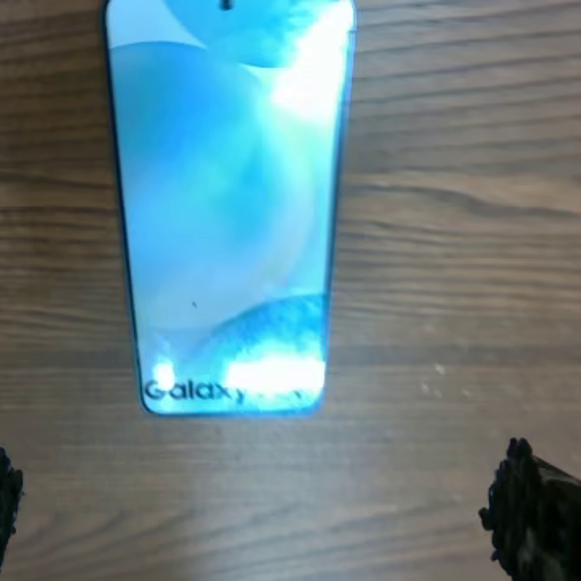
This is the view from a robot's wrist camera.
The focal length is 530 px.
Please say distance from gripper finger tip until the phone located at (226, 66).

The separation between the fingertips and the phone measures 12.3 cm.

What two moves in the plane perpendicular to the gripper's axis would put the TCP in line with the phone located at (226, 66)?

The sideways and vertical offset from the gripper's axis to the phone located at (226, 66) is 1.1 cm to the left and 6.3 cm up.

